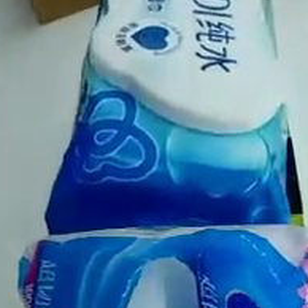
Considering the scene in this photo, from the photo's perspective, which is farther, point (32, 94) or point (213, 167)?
point (32, 94)

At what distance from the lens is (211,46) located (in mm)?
123

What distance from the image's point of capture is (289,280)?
0.075 m

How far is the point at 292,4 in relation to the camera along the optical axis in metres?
0.255

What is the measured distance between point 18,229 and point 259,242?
124 mm

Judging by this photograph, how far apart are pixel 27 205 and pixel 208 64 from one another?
4.41 inches

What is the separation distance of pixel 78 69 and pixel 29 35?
60mm

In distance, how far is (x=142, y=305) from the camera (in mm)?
74

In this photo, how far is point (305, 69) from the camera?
215 millimetres

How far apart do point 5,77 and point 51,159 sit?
80mm

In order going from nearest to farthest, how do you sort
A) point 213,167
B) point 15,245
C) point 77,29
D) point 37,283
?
point 37,283 < point 213,167 < point 15,245 < point 77,29

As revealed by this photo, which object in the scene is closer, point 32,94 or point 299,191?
point 299,191

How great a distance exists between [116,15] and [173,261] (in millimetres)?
103

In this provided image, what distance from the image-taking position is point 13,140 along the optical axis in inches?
7.24

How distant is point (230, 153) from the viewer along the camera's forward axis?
0.109 m

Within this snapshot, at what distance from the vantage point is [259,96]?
0.112 meters

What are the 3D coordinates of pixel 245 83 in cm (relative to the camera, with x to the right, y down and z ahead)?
(3.1, -2.6, 11.4)

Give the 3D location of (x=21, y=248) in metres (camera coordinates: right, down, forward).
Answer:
(-0.067, 0.044, 0.153)

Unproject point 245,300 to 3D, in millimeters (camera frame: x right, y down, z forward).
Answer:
(21, 34, 70)

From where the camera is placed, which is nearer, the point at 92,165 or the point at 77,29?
the point at 92,165

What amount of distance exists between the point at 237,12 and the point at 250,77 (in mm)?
45

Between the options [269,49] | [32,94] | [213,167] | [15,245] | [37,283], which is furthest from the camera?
[32,94]

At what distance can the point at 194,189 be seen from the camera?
0.361 ft
